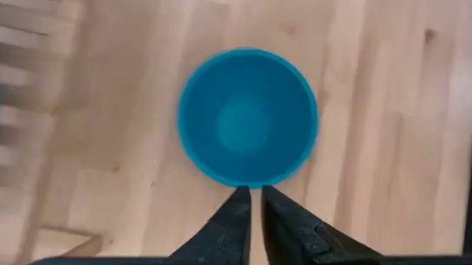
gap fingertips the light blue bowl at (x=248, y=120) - 26.4 centimetres.
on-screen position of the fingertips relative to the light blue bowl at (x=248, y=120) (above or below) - Below.
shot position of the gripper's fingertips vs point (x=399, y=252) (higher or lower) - Higher.
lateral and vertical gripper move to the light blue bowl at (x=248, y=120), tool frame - Right by 1.0 centimetres, down by 3.0 centimetres.
